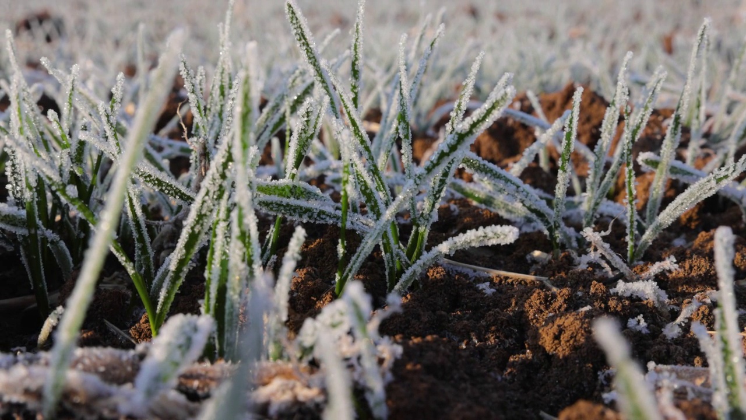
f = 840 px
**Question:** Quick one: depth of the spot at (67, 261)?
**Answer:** 285 millimetres

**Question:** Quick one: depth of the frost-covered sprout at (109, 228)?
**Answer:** 176 millimetres

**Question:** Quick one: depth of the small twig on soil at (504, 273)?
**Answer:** 286 millimetres

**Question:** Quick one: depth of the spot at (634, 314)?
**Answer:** 258 millimetres

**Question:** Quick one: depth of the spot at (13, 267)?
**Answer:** 301 millimetres

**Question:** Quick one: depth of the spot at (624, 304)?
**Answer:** 258 millimetres

